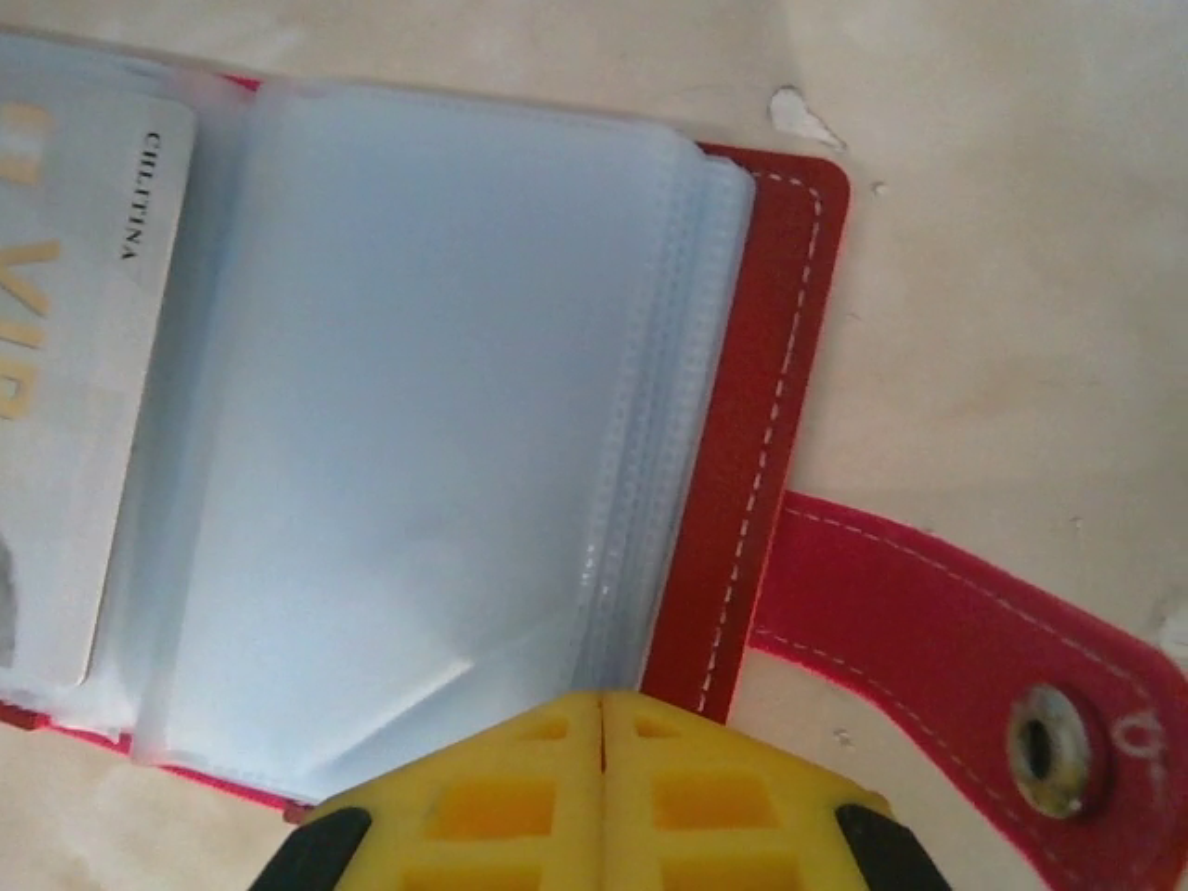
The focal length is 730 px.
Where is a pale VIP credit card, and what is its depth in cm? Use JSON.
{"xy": [93, 158], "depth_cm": 10.3}
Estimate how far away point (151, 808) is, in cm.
11.3
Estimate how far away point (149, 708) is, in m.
0.10
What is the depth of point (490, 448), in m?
0.09
